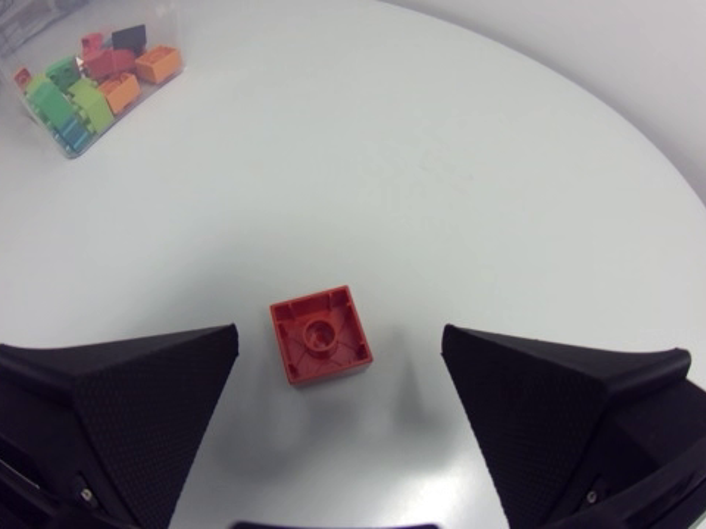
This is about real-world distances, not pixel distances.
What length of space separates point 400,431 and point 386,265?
77 mm

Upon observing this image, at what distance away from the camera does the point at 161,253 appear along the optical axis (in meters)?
0.157

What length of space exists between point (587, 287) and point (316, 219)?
0.524 ft

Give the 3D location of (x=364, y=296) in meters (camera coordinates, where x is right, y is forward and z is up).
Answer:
(0.005, 0.153, -0.015)

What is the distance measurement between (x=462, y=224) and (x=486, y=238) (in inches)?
0.60

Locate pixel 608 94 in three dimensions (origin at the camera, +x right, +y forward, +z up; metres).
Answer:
(0.302, 0.268, 0.193)

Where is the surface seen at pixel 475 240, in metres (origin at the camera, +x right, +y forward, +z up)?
(0.065, 0.170, 0.012)

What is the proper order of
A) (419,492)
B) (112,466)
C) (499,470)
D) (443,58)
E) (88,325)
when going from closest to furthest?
1. (112,466)
2. (499,470)
3. (419,492)
4. (88,325)
5. (443,58)

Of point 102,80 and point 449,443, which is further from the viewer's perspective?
point 102,80

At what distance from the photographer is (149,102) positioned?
0.219 meters

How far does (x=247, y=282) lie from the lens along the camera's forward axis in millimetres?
153

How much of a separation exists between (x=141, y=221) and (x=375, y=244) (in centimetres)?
13.4

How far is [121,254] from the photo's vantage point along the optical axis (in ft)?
0.508

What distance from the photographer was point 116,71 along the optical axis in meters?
0.178

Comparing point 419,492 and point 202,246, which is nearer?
point 419,492

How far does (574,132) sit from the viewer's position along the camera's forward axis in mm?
224

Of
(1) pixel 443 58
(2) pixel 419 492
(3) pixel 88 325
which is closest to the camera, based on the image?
(2) pixel 419 492

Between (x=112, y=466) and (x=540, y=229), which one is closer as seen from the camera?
(x=112, y=466)

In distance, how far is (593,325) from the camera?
14.9 cm

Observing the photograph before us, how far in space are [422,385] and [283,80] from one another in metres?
0.233

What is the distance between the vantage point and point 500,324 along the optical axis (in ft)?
0.489

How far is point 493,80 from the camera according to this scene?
0.816ft

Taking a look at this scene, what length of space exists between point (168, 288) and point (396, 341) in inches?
4.44
